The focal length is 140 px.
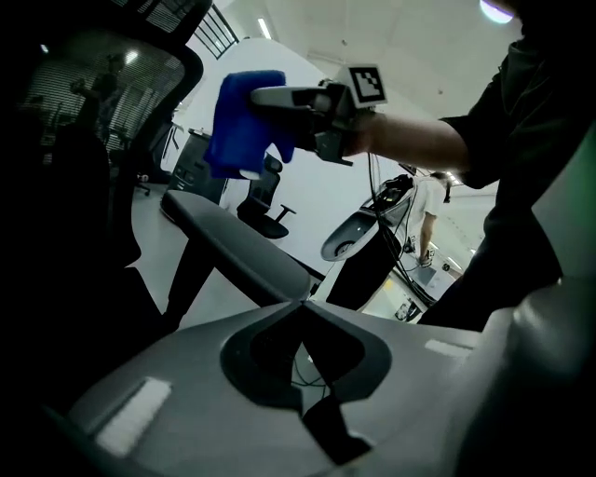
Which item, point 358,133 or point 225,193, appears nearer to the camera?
point 358,133

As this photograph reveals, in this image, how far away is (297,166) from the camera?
174.6 cm

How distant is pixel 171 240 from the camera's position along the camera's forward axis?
110.5cm

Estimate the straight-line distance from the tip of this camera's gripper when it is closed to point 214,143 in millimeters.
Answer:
217

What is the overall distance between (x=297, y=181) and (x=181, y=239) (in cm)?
152.3

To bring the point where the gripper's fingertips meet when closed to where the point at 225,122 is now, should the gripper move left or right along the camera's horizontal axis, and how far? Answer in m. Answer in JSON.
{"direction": "left", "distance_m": 0.104}

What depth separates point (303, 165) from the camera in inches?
68.41

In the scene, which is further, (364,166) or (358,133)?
(364,166)

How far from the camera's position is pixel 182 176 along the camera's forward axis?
1163mm

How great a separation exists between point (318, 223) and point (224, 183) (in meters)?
1.281

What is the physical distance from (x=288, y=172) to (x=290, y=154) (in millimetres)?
1706

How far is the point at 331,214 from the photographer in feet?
6.051

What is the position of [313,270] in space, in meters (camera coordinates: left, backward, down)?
(-0.194, -1.967, 0.527)

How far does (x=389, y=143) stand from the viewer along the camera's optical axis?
0.180 m

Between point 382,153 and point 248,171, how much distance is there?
0.219m

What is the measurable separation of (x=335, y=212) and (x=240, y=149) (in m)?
1.769

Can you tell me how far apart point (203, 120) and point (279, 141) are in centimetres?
293.7

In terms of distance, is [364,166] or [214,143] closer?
[214,143]

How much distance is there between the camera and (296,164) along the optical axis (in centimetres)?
174.1

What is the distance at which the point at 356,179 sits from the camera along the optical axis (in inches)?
67.65

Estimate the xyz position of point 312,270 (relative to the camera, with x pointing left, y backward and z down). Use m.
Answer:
(-0.180, -1.959, 0.525)

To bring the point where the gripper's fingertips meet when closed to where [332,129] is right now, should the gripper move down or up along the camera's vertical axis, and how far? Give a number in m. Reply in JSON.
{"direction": "up", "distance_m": 0.200}

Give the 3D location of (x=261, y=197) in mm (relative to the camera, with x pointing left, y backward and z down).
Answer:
(461, -1618, -430)

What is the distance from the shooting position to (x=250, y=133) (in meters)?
0.161

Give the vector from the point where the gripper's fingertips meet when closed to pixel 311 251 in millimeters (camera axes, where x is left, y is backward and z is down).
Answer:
(-157, -1848, 189)
